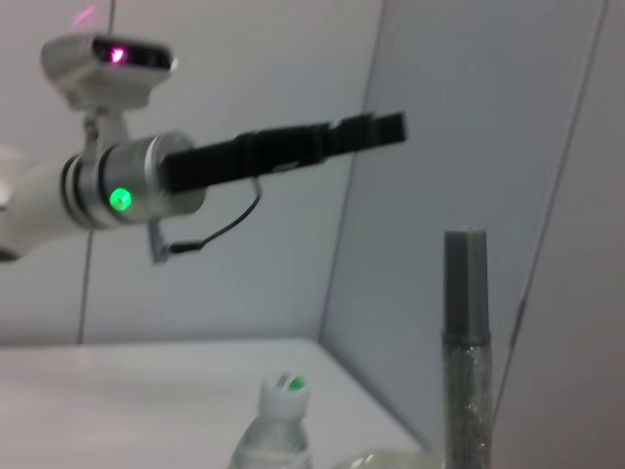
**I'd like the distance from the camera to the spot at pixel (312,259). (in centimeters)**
The spot at pixel (312,259) is at a depth of 91.9 cm.

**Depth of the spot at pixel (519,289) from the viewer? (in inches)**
From the lens, the spot at pixel (519,289) is about 22.5 in away.

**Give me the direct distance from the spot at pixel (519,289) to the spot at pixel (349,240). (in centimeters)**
The segment joining the spot at pixel (519,289) and the spot at pixel (349,240) has a length of 35.0 cm.

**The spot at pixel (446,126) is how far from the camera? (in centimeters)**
From the lens, the spot at pixel (446,126) is about 69.0 cm away.

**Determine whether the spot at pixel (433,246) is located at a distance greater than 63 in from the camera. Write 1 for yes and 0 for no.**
0

